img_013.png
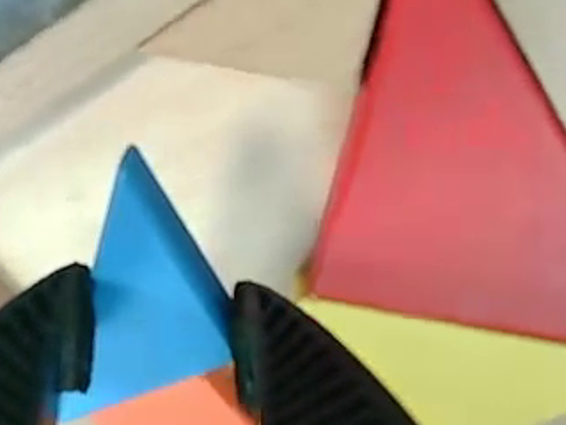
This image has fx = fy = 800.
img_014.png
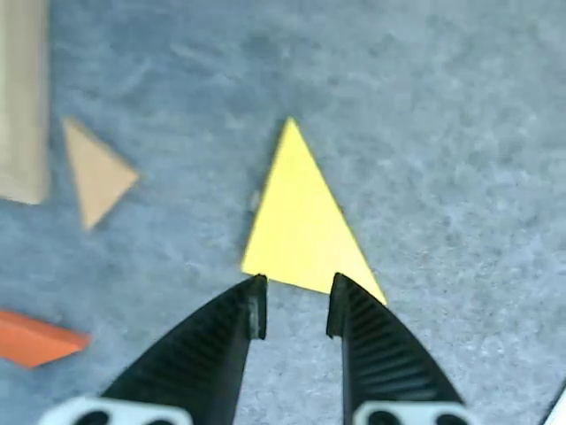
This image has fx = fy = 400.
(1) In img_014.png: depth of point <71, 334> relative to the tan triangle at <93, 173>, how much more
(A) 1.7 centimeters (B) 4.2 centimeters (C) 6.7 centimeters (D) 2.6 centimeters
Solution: B
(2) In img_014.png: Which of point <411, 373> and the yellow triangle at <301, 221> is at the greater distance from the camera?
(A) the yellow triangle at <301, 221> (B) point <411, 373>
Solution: A
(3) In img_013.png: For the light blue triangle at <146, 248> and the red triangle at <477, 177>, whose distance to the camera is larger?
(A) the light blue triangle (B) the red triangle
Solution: B
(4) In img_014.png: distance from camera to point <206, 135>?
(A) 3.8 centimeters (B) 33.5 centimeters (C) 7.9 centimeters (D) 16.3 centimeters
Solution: D
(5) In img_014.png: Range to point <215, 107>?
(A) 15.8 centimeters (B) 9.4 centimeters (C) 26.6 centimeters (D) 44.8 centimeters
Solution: A
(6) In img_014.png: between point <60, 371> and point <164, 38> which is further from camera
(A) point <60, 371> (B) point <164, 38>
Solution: A
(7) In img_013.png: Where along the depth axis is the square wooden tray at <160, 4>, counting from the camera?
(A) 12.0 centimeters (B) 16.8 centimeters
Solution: A
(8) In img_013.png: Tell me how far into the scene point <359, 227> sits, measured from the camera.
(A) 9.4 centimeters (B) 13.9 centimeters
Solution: B
